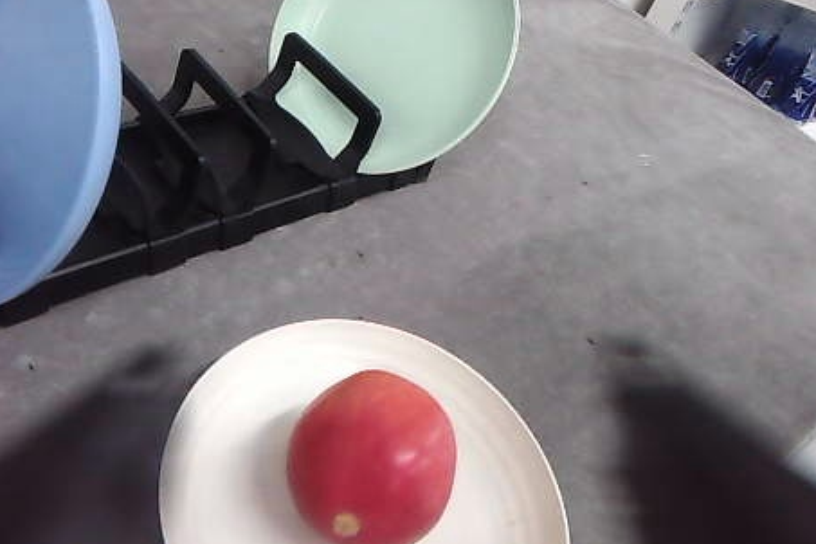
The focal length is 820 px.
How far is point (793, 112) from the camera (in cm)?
181.6
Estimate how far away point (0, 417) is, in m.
0.390
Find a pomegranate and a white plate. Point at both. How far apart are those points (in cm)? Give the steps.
Pomegranate: at (373, 442), depth ~ 35.6 cm
White plate: at (236, 537), depth ~ 37.5 cm
Offset in the image plane ~ 8.0 cm
Depth offset = 37.5 - 35.6 = 1.9 cm
Straight-line distance = sqrt(offset in the image plane**2 + depth offset**2) = sqrt(8.0**2 + 1.9**2) = 8.2 cm
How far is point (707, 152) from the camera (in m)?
0.834
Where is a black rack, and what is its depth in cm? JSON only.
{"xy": [224, 172], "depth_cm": 55.1}
